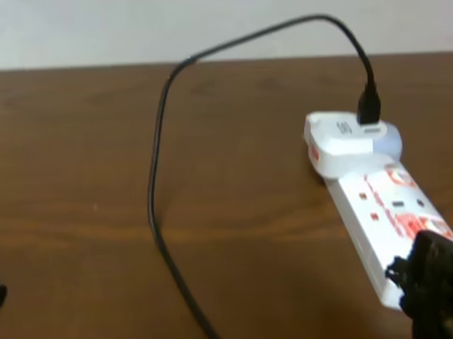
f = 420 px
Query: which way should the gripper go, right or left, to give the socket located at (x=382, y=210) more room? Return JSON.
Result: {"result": "left"}
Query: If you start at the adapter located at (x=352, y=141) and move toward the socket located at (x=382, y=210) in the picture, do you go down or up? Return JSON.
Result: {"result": "down"}
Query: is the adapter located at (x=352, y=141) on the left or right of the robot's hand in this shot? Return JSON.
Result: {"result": "right"}
